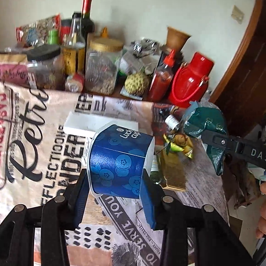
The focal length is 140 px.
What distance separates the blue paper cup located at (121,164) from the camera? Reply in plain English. Looks like 10.2 centimeters.
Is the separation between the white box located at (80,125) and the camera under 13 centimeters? no
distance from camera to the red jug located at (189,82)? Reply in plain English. Approximately 35.7 centimeters.
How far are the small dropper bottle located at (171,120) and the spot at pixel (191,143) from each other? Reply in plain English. Looks like 8.2 centimeters.
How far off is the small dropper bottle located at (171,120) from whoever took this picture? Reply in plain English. 37.6 centimeters from the camera.
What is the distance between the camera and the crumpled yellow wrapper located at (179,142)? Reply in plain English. Roughly 34.1 centimeters from the viewpoint.
